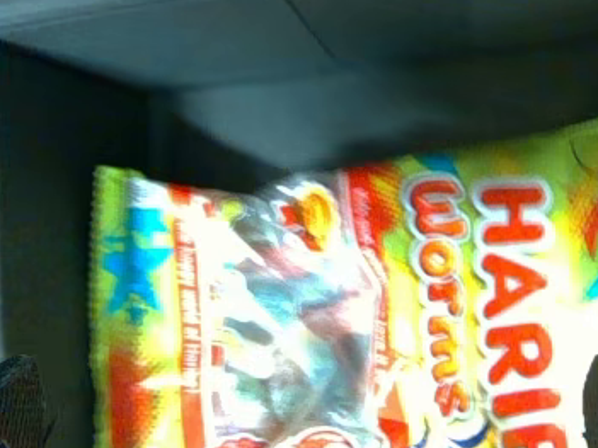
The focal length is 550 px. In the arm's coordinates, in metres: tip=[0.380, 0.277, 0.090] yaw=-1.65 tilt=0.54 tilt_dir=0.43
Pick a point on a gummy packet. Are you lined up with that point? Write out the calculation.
Gummy packet: pixel (353, 322)
Spot straight below the gripper: (371, 326)
Gap right in the picture ≈ -0.006 m
Gap up in the picture ≈ 0.001 m
Picture right, in the arm's axes = (cos(yaw), sin(yaw)) = (cos(-1.65), sin(-1.65)) = (-0.079, -0.997)
Picture up, in the arm's axes = (-sin(yaw), cos(yaw)) = (0.997, -0.079)
Move = gap right × picture right + gap up × picture up = -0.006 × (-0.079, -0.997) + 0.001 × (0.997, -0.079) = (0.001, 0.006) m
Goal = tip + move = (0.380, 0.277) + (0.001, 0.006) = (0.381, 0.283) m
Distance to move = √(0.001² + 0.006²) = 0.006 m
Lined up (within 0.02 m)? 0.006 < 0.02, so yes
